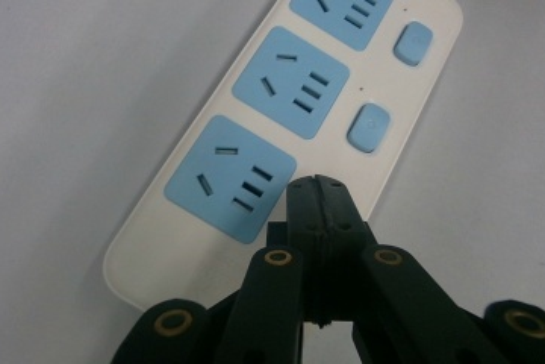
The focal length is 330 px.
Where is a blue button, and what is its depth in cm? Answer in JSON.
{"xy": [371, 123], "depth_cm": 12.2}
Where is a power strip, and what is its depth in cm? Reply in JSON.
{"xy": [311, 111], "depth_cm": 12.1}
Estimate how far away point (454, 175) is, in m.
0.16
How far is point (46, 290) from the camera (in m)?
0.12
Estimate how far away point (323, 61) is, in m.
0.12
